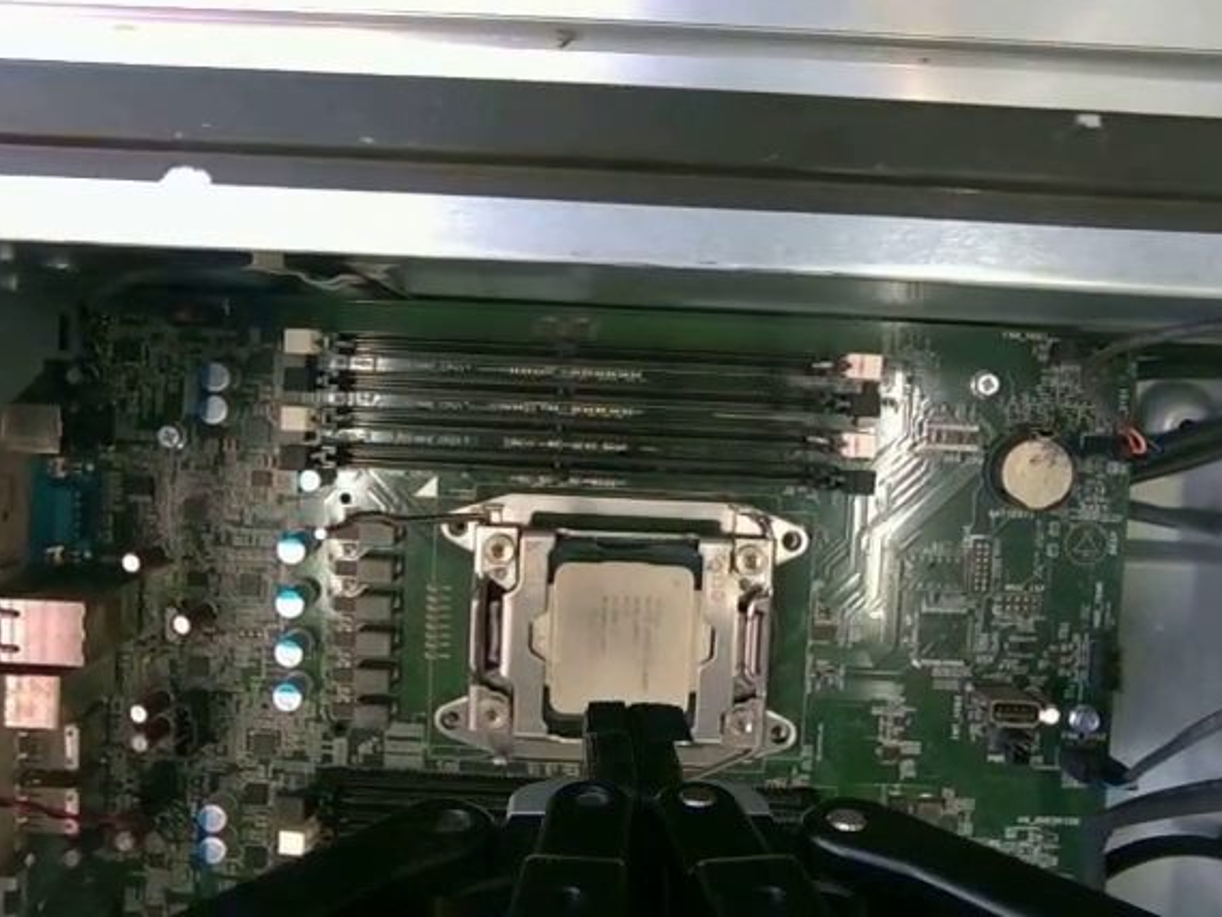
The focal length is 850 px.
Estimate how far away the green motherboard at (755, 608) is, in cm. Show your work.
Physical size ≈ 28.6 cm
Opposite edges: (123, 608), (1117, 608)
Size in the image = 1117 − 123 = 994 px
Distance from the camera = focal length × physical size / size in the image = 850 × 28.6 / 994 = 24.5 cm
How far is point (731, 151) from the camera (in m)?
0.09
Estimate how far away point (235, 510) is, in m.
0.24
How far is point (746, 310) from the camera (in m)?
0.24
